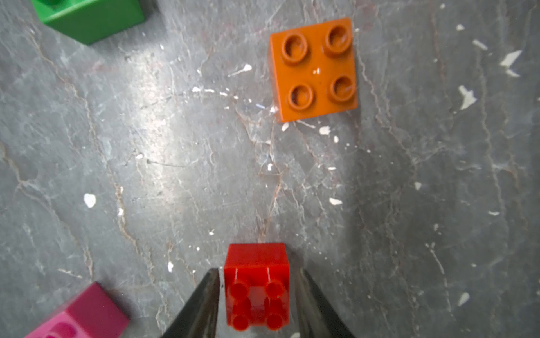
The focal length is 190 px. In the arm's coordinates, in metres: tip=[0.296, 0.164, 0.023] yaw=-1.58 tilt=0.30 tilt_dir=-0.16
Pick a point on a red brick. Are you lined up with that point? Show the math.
Red brick: pixel (257, 280)
Where the gripper would land: (261, 277)
Error right in the picture ~ -0.002 m
Error up in the picture ~ 0.003 m
Picture right, in the arm's axes = (cos(yaw), sin(yaw)) = (cos(-1.58), sin(-1.58)) = (-0.009, -1.000)
Picture up, in the arm's axes = (-sin(yaw), cos(yaw)) = (1.000, -0.009)
Move = error right * picture right + error up * picture up = -0.002 * (-0.009, -1.000) + 0.003 * (1.000, -0.009) = (0.003, 0.002) m
New position = tip + move = (0.296, 0.164) + (0.003, 0.002) = (0.299, 0.166) m
Distance to move = sqrt(0.003**2 + 0.002**2) = 0.004 m
Lined up (within 0.02 m)? 0.004 < 0.02, so yes
